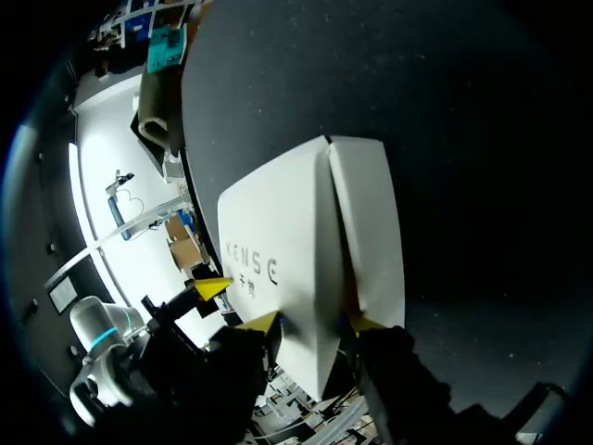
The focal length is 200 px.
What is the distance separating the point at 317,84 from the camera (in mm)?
100

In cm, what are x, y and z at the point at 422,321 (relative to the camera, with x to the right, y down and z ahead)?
(8.0, 5.9, 11.1)

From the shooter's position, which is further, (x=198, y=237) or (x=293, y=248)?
(x=198, y=237)

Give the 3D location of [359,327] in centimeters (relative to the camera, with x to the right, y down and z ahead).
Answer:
(2.3, 4.1, 7.9)

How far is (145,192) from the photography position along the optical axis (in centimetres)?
206.3

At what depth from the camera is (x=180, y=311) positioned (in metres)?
0.168

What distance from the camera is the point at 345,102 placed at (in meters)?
0.094

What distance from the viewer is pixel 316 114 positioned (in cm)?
11.3

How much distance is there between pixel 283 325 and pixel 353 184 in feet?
0.313

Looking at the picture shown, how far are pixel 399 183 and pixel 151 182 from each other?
3.224m

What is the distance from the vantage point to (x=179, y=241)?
149.3cm

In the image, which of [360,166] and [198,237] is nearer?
[360,166]

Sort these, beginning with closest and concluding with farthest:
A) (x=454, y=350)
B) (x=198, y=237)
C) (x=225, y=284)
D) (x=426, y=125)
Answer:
(x=426, y=125) → (x=454, y=350) → (x=225, y=284) → (x=198, y=237)

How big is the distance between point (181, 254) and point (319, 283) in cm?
181.8

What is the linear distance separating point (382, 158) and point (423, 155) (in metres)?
0.022

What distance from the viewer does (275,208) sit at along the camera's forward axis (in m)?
0.105

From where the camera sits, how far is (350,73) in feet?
0.264

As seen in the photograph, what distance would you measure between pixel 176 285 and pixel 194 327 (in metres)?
0.838

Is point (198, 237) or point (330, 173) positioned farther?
point (198, 237)

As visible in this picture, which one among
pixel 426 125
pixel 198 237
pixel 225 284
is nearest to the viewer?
pixel 426 125

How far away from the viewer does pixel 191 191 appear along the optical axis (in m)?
1.095

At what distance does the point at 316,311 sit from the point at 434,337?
0.096m

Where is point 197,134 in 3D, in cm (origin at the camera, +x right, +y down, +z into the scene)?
(-28.1, -25.7, 38.2)
